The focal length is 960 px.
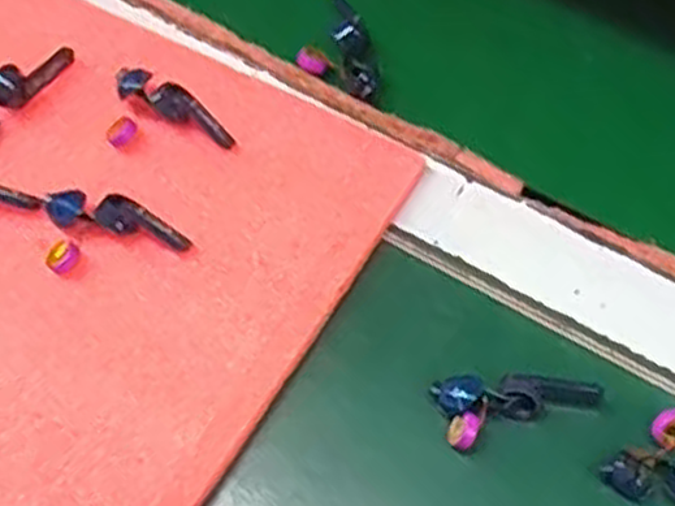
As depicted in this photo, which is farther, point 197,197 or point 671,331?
point 197,197

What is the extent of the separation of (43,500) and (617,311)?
201 mm

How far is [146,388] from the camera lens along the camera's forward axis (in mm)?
323

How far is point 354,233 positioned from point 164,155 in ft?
0.26

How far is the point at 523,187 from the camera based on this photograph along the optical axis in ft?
1.17

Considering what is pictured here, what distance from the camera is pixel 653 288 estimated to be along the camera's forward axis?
0.33 metres

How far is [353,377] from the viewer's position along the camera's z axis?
1.066 feet

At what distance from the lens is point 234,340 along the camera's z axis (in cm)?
32.8

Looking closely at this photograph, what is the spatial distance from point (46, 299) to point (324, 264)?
97 millimetres

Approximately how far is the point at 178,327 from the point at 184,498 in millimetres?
60

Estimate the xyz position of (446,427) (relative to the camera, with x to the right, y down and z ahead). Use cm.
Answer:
(3.7, 5.8, 31.4)

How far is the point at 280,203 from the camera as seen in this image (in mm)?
352

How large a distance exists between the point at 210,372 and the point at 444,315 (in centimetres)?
8.3

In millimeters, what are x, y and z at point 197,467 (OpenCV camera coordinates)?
(-45, 69, 308)

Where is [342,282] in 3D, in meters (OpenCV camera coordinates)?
(0.002, 0.011, 0.337)

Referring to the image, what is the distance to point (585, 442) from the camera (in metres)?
0.30

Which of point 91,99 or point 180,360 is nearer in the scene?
point 180,360

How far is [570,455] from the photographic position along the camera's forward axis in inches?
11.94

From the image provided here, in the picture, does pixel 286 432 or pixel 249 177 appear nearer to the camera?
pixel 286 432

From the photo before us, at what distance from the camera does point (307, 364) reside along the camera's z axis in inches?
12.92

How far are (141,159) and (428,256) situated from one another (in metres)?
0.11
